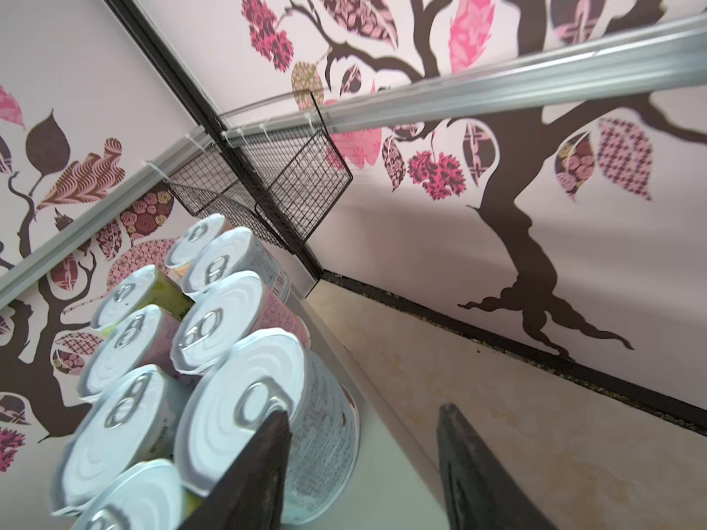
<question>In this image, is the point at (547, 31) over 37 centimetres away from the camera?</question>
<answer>no</answer>
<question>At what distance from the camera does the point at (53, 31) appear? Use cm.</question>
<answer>47 centimetres</answer>
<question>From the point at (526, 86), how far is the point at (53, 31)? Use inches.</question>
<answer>27 inches</answer>
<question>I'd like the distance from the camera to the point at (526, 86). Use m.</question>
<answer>0.23 metres</answer>
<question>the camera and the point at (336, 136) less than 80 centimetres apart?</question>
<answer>yes</answer>
